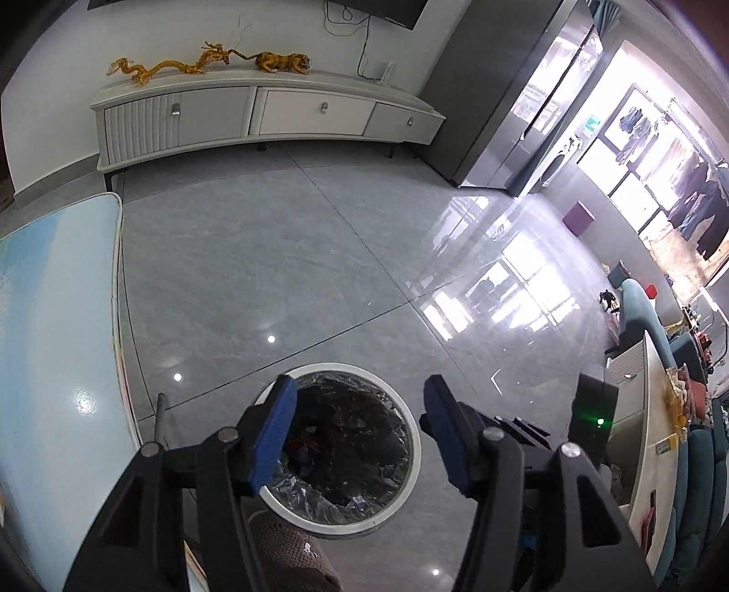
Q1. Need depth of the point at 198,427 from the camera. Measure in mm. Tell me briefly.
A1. Roughly 484 millimeters.

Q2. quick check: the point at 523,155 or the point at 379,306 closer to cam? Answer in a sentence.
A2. The point at 379,306 is nearer.

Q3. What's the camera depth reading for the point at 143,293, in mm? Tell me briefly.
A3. Looks like 584 millimeters.

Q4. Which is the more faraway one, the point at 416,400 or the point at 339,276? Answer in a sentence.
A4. The point at 339,276 sits farther back.

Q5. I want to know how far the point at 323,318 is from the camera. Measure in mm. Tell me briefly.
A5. 754 millimeters.

